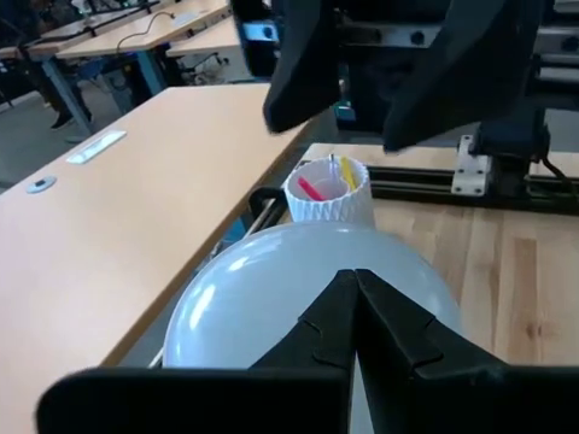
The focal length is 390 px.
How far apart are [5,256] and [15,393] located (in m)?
0.382

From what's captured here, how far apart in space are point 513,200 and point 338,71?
48.6cm

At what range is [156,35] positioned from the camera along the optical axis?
2.137m

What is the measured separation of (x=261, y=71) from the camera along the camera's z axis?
219 mm

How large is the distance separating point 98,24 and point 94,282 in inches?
105.26

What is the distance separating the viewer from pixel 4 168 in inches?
120.37

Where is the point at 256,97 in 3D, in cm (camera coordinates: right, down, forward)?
(-9.8, -36.5, 120.4)

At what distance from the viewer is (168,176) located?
94.1 centimetres

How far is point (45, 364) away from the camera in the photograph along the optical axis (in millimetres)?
577

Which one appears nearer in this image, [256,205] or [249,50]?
[249,50]

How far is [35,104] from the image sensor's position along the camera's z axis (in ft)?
12.936

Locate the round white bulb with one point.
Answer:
(259,289)

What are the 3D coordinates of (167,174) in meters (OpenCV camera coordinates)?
(-0.286, -0.101, 0.946)

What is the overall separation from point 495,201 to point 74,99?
3.215 m

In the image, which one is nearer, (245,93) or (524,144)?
(524,144)

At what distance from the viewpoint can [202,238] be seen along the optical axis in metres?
0.725

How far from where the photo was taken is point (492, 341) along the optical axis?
0.417 meters

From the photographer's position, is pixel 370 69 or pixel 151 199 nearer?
pixel 370 69
